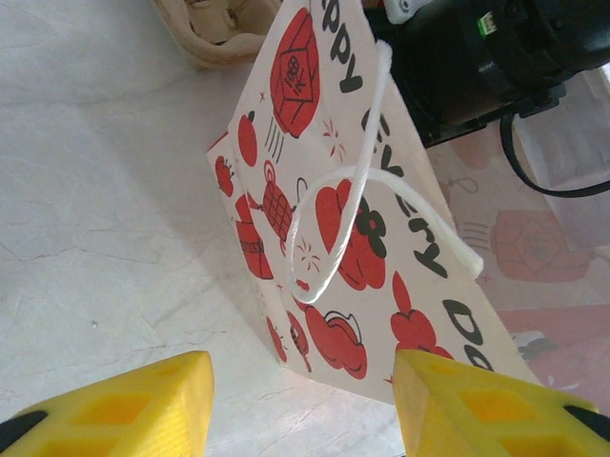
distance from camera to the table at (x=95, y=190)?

The table at (x=95, y=190) sits about 0.296 m away.

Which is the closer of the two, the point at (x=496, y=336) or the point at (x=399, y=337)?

I'd say the point at (x=496, y=336).

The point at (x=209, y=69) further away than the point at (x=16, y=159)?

yes

